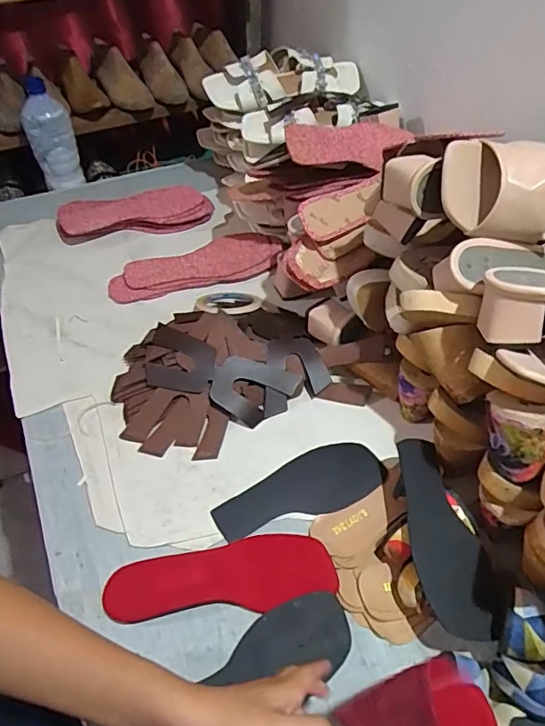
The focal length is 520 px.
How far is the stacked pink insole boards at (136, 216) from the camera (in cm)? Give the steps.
Edges: (57, 227), (212, 203)
Physical size ≈ 28.4 cm
Size in the image = √((212 − 57)² + (227 − 203)²) = 157 px
Depth = focal length × physical size ÷ size in the image = 520 × 28.4 ÷ 157 = 94.1 cm
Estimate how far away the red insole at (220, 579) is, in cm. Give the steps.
Edges: (103, 608), (331, 559)
Physical size ≈ 24.7 cm
Size in the image = √((331 − 103)² + (608 − 559)²) = 233 px
Depth = focal length × physical size ÷ size in the image = 520 × 24.7 ÷ 233 = 55.1 cm
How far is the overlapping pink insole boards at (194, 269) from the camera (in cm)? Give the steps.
Edges: (108, 285), (282, 249)
Physical size ≈ 29.4 cm
Size in the image = √((282 − 108)² + (285 − 249)²) = 178 px
Depth = focal length × physical size ÷ size in the image = 520 × 29.4 ÷ 178 = 85.9 cm
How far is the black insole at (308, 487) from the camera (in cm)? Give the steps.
Edges: (215, 524), (378, 459)
Physical size ≈ 21.0 cm
Size in the image = √((378 − 215)² + (524 − 459)²) = 175 px
Depth = focal length × physical size ÷ size in the image = 520 × 21.0 ÷ 175 = 62.4 cm
